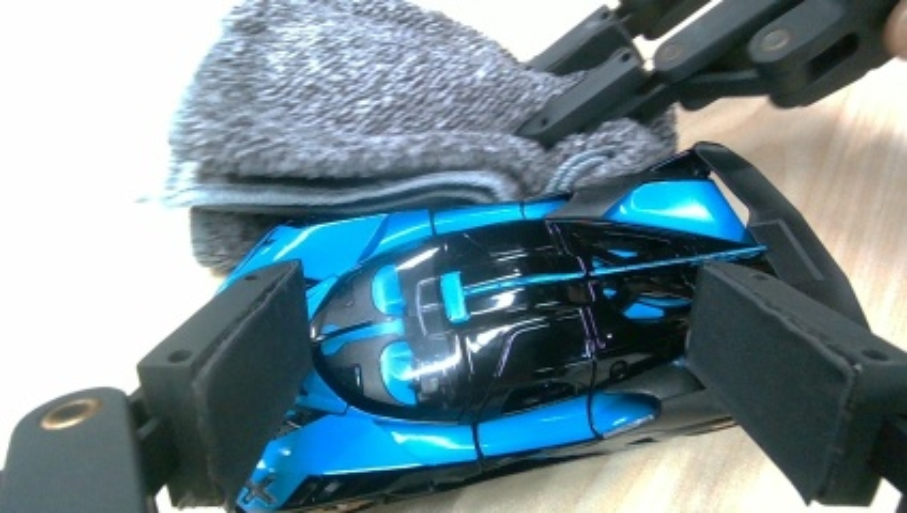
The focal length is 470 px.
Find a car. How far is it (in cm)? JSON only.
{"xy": [495, 336], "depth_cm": 9.3}
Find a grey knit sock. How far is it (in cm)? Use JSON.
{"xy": [358, 103], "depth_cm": 12.2}
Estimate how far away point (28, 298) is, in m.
0.128
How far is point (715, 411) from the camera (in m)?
0.094
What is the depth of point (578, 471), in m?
0.110
